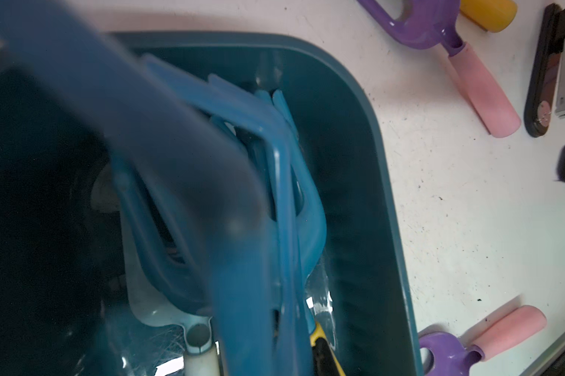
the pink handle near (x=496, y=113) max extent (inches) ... 3.7
